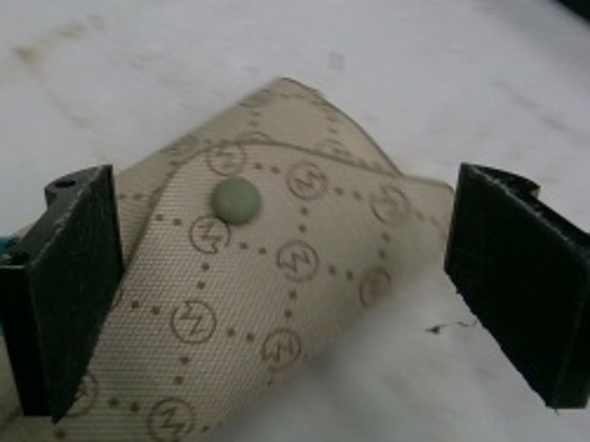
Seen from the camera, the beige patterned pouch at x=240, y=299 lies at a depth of 9.7 centimeters.
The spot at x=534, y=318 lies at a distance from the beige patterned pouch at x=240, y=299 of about 5.0 centimeters.
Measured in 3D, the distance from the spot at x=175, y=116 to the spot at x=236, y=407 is 8.8 centimeters.
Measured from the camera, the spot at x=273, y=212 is 10.3 centimeters away.
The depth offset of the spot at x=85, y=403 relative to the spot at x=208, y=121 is -6.1 centimeters.
